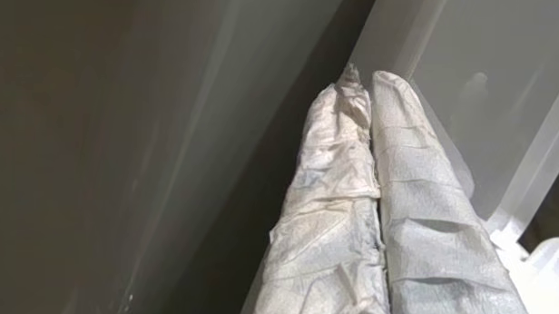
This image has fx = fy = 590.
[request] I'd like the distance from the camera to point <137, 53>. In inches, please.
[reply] That's 5.9 inches.
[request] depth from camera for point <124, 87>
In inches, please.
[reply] 6.3 inches, roughly.
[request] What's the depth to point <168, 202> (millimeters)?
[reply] It's about 174 millimeters away.
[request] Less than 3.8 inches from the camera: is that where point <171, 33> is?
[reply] No.
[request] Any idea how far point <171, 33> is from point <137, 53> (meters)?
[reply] Estimated: 0.017 meters.
